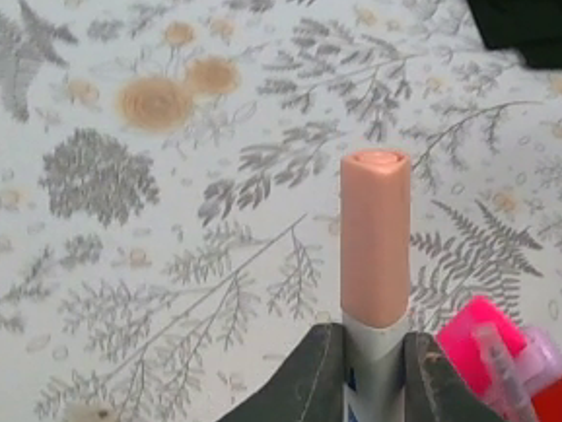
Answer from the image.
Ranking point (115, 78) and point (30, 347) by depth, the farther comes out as point (115, 78).
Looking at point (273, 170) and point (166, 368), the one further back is point (273, 170).
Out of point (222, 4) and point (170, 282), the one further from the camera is point (222, 4).
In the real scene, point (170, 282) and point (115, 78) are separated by 13.6 centimeters, point to point.
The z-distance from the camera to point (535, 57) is 51.7 centimeters.
